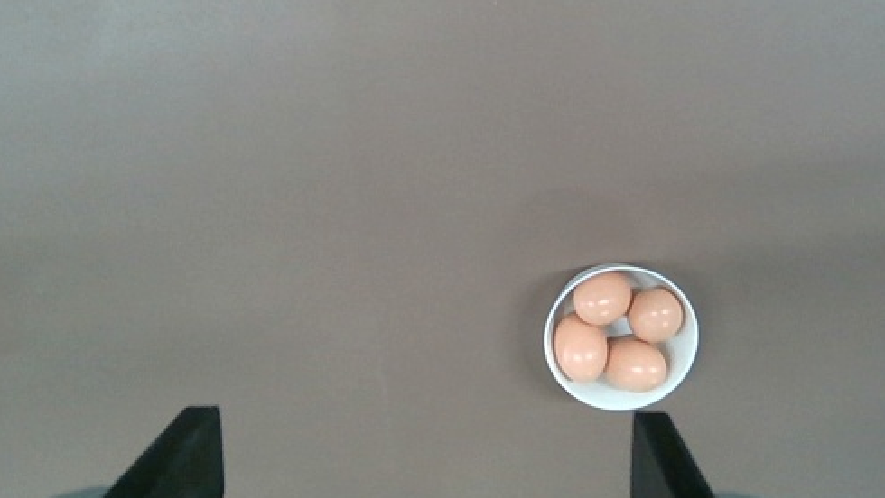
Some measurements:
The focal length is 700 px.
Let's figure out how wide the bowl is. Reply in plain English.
About 119mm, judging by the image.

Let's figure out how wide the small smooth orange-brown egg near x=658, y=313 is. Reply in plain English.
Just about 42mm.

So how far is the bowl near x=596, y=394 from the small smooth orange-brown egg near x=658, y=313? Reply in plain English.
roughly 81mm

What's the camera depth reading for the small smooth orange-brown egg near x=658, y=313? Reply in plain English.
It's roughly 527mm from the lens.

